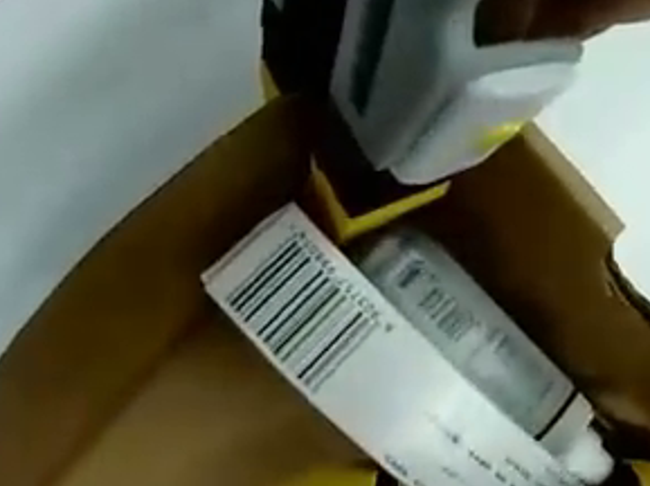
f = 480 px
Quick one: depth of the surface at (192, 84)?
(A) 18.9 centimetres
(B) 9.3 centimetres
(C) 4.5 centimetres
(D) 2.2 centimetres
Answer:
(A) 18.9 centimetres
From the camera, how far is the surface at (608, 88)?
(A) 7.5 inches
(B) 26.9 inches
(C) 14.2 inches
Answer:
(A) 7.5 inches
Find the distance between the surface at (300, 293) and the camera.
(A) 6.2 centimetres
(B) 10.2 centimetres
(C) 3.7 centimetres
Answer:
(B) 10.2 centimetres
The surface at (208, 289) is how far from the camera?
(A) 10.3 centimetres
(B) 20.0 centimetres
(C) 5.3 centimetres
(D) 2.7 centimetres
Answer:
(A) 10.3 centimetres
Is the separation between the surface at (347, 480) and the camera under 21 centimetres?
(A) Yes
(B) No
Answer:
(A) Yes
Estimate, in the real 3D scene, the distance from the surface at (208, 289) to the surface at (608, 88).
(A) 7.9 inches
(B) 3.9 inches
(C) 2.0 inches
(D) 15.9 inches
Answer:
(A) 7.9 inches
